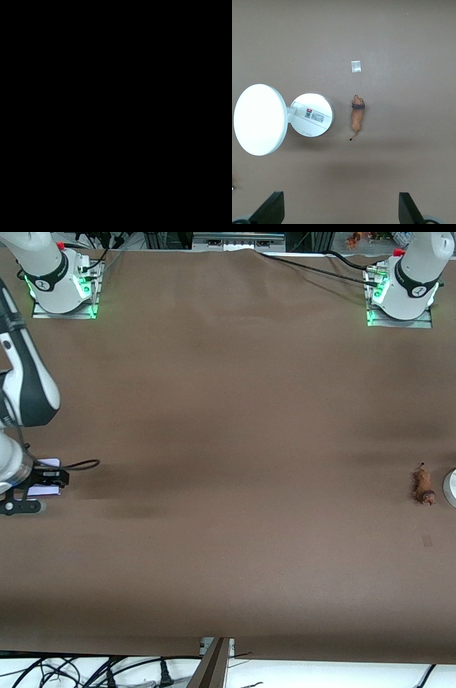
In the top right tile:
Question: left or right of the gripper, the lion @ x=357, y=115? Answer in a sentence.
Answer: Relative to the gripper, the lion @ x=357, y=115 is on the right.

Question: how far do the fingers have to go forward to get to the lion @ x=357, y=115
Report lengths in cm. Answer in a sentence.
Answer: The approach depth from the fingertips to the lion @ x=357, y=115 is about 34.1 cm.

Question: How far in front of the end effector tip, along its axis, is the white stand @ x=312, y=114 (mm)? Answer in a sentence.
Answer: The remaining forward travel before the fingers are even with the white stand @ x=312, y=114 is 369 mm.

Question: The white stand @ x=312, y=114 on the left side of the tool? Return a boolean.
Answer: true

